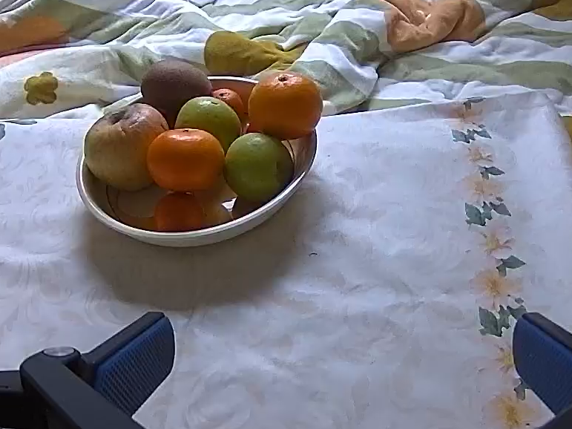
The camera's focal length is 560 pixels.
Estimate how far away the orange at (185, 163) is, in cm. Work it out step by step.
Physical size ≈ 4.5 cm
Endpoints: (185, 128), (185, 191)
Apparent size = 191 - 128 = 63 px
Depth = focal length × physical size / apparent size = 560 × 4.5 / 63 = 40.0 cm
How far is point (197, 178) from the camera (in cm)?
37.7
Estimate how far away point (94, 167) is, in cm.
39.5
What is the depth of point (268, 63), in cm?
84.0
